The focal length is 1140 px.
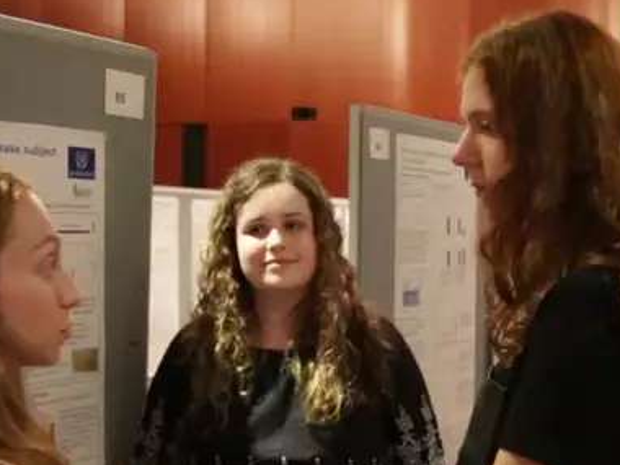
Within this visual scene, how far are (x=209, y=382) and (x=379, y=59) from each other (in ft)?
20.0

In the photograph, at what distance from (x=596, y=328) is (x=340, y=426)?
2.81 feet

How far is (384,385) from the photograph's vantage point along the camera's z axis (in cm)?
189

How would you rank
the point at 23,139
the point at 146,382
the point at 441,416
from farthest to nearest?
the point at 441,416 → the point at 146,382 → the point at 23,139

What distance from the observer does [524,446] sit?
102cm

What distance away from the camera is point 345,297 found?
75.7 inches

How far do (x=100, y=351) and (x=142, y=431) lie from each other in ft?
0.53

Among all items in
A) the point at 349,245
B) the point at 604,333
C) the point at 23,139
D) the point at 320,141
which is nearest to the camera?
the point at 604,333

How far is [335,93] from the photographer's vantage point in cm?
790

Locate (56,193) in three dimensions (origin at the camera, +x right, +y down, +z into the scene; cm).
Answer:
(-36, -5, 166)

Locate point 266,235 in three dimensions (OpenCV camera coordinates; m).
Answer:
(-0.07, 0.01, 1.90)

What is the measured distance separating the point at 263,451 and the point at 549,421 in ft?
2.82

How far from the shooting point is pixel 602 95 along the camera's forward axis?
1.12 meters

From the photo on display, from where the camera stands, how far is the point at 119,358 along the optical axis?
1812mm

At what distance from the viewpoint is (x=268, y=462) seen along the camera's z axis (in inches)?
70.9

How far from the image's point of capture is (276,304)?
1.93 metres

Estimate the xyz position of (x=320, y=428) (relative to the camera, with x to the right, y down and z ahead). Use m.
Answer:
(0.02, 0.31, 1.81)

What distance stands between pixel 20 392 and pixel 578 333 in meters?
0.53

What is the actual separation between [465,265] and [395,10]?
5.02m

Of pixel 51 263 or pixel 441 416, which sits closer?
pixel 51 263

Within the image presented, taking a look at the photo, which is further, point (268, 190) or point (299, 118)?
point (299, 118)

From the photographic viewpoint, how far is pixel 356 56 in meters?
7.83

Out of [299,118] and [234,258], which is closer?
[234,258]
